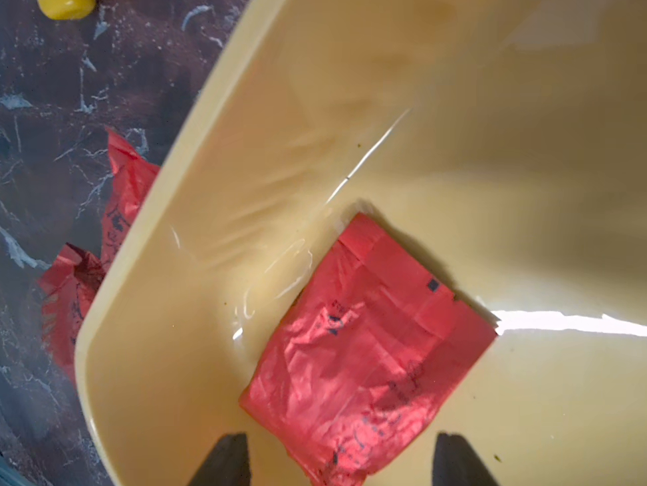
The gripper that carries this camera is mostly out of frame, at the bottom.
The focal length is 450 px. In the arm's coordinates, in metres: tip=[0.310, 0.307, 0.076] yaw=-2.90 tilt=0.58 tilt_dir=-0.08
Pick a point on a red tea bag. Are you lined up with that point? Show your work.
Red tea bag: at (374, 347)
Going straight down, the gripper lands at: (426, 342)
Offset right in the image ≈ -0.016 m
Offset up in the image ≈ -0.004 m
Image right, in the arm's axes = (cos(yaw), sin(yaw)) = (cos(-2.90), sin(-2.90)) = (-0.971, -0.239)
Image up, in the arm's axes = (-sin(yaw), cos(yaw)) = (0.239, -0.971)
Move = offset right × image right + offset up × image up = -0.016 × (-0.971, -0.239) + (-0.004) × (0.239, -0.971) = (0.015, 0.008) m
New position = tip + move = (0.310, 0.307) + (0.015, 0.008) = (0.325, 0.315) m
Distance to move = √(0.015² + 0.008²) = 0.017 m
Lined up (within 0.02 m)? 0.017 < 0.02, so yes
